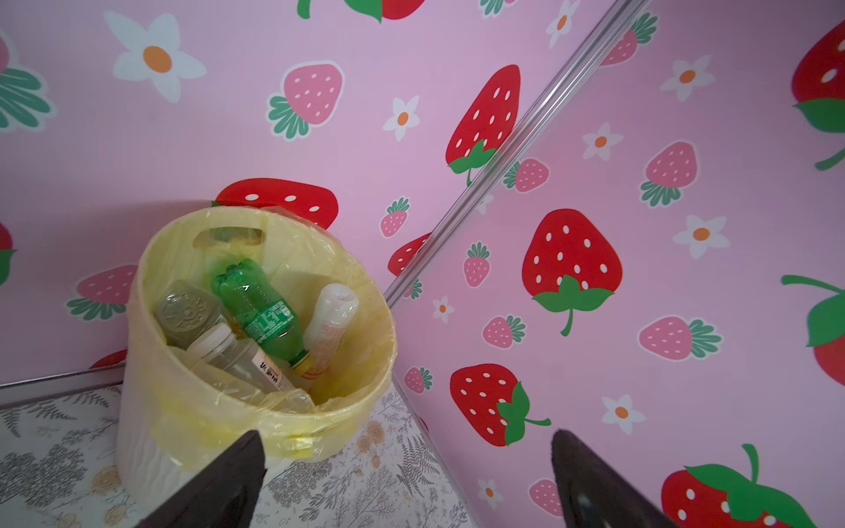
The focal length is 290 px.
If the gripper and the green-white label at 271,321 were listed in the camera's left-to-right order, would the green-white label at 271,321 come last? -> No
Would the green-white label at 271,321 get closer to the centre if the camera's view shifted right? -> No
